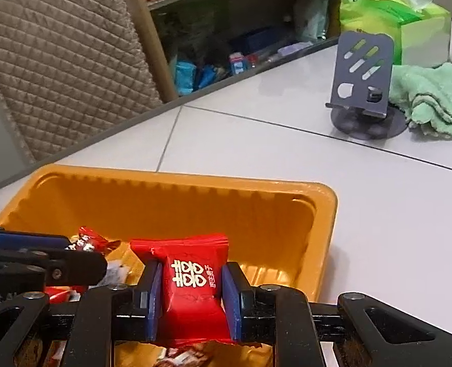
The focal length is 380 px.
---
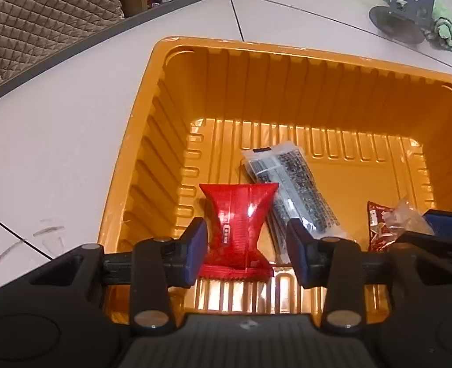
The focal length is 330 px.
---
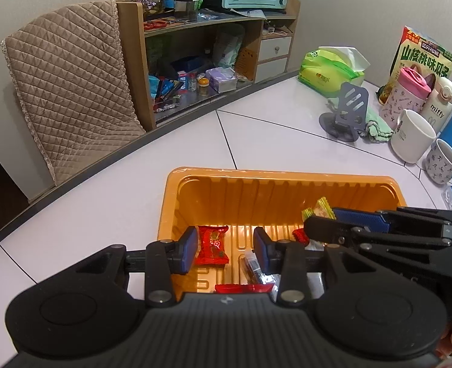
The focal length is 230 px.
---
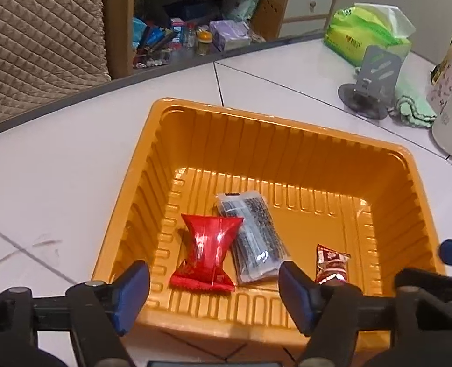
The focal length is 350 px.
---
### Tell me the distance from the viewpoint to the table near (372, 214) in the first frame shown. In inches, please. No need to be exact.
12 in, roughly.

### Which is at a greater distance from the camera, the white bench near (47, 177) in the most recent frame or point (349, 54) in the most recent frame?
Point (349, 54) in the most recent frame is farther.

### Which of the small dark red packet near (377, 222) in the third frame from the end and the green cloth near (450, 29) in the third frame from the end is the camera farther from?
The green cloth is more distant.

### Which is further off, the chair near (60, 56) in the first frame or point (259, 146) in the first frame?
The chair near (60, 56) in the first frame is the farther one.

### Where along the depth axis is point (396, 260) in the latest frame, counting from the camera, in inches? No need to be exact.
Its depth is about 12 in.

